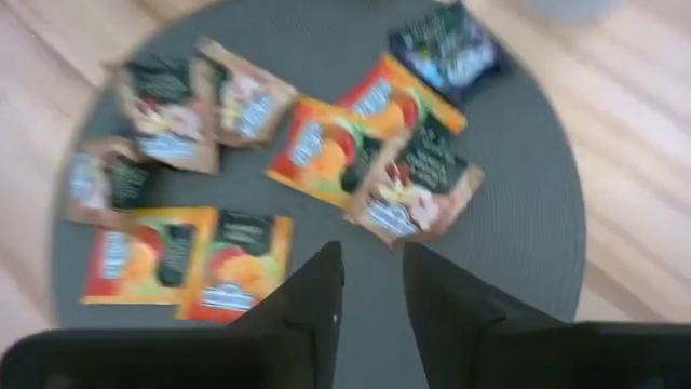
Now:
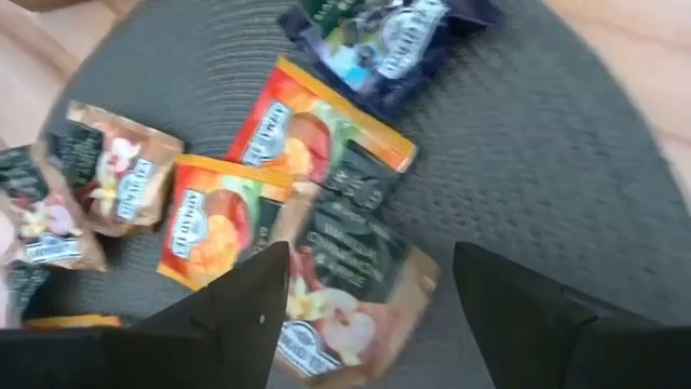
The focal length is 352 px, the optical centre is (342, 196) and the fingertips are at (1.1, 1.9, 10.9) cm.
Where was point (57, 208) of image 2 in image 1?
[191, 113]
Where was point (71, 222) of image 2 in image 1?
[198, 127]
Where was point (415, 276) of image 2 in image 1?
[467, 180]
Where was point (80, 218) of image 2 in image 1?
[208, 125]
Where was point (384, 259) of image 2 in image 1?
[450, 170]
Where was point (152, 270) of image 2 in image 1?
[260, 176]
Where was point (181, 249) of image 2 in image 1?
[300, 158]
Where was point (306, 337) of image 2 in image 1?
[399, 213]
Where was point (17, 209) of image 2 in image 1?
[141, 107]
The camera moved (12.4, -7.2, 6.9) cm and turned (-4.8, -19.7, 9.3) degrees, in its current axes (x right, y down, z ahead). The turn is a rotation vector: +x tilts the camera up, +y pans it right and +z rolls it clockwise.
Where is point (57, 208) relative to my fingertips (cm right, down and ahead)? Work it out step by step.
In image 1: (191, 113)
Lens distortion: small
With the camera's turn undone = (191, 113) rotated by (4.8, 19.7, -9.3) degrees = (306, 104)
Disparity in x = 306 - 57 = 249 px
Pixels from centre = 306 - 342 = -36 px
Depth = (focal length * move right - pixels from centre * move ahead) / disparity = (352 * 12.4 - (-36) * 6.9) / 249 = (4364.8 - (-248.4)) / 249 = 4613.2 / 249 = 18.5 cm
Right of the camera: about -15.2 cm
Down from the camera: about 0.6 cm
From the fingertips = (right, down, depth) - fingertips = (-15.2, 0.6, 18.5) - (1.1, 1.9, 10.9) = (-16.3, -1.3, 7.6) cm
Between the fingers? no
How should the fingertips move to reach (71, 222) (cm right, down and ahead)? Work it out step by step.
In image 1: (198, 127)
Lens distortion: small
With the camera's turn undone = (198, 127) rotated by (4.8, 19.7, -9.3) degrees = (314, 116)
Disparity in x = 314 - 71 = 243 px
Pixels from centre = 314 - 342 = -28 px
Depth = (focal length * move right - pixels from centre * move ahead) / disparity = (352 * 12.4 - (-28) * 6.9) / 243 = (4364.8 - (-193.2)) / 243 = 4558 / 243 = 18.8 cm
Right of the camera: about -14.7 cm
Down from the camera: about 1.4 cm
From the fingertips = (right, down, depth) - fingertips = (-14.7, 1.4, 18.8) - (1.1, 1.9, 10.9) = (-15.8, -0.5, 7.9) cm
Between the fingers? no
